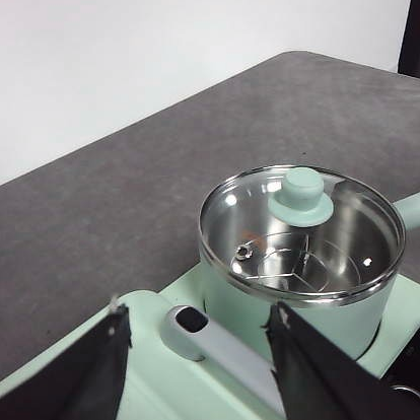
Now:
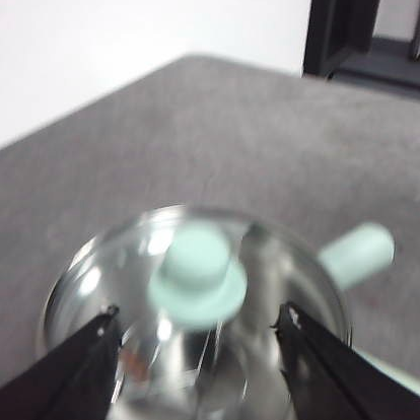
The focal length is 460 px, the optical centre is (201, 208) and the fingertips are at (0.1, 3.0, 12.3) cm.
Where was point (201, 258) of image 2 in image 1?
[305, 185]
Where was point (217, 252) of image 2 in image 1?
[316, 183]
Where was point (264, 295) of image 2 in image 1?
[343, 230]
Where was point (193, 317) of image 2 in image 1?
[297, 222]
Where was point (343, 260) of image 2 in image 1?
[408, 210]
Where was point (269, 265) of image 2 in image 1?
[349, 209]
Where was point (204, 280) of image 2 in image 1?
[306, 199]
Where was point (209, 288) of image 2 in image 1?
[309, 206]
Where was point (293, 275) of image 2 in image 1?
[367, 215]
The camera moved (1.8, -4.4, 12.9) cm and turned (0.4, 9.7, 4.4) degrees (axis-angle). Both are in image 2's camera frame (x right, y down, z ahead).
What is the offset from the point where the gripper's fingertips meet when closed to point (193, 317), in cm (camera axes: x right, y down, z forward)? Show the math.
Match in image 1: (297, 222)
Lens distortion: small
Without the rotation = (297, 222) rotated by (-0.4, -9.7, -4.4) degrees = (219, 221)
Parallax in y = 221 - 317 = -96 px
Pixels from centre = 221 - 208 = 13 px
Depth = (focal length * move down - pixels from centre * move ahead) / parallax = (460 * (-4.4) - 13 * 12.9) / (-96) = (-2024 - 167.7) / (-96) = -2191.7 / (-96) = 22.8 cm
Right of the camera = (x - centre x) * depth / focal length = (193 - 201) * 22.8 / 460 = -0.4 cm
Down from the camera = (y - centre y) * depth / focal length = (317 - 208) * 22.8 / 460 = 5.4 cm
Offset = (right, down, depth) - fingertips = (-0.4, 5.4, 22.8) - (0.1, 3.0, 12.3) = (-0.5, 2.4, 10.5) cm
Would the fingertips close on that exact spot? no
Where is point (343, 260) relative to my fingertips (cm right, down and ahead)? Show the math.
Match in image 1: (408, 210)
Lens distortion: small
Without the rotation = (408, 210) rotated by (-0.4, -9.7, -4.4) degrees = (320, 201)
Parallax in y = 201 - 260 = -59 px
Pixels from centre = 201 - 208 = -7 px
Depth = (focal length * move down - pixels from centre * move ahead) / parallax = (460 * (-4.4) - (-7) * 12.9) / (-59) = (-2024 - (-90.3)) / (-59) = -1933.7 / (-59) = 32.8 cm
Right of the camera = (x - centre x) * depth / focal length = (343 - 201) * 32.8 / 460 = 10.1 cm
Down from the camera = (y - centre y) * depth / focal length = (260 - 208) * 32.8 / 460 = 3.7 cm
Offset = (right, down, depth) - fingertips = (10.1, 3.7, 32.8) - (0.1, 3.0, 12.3) = (10.0, 0.7, 20.5) cm
Would the fingertips close on that exact spot? no
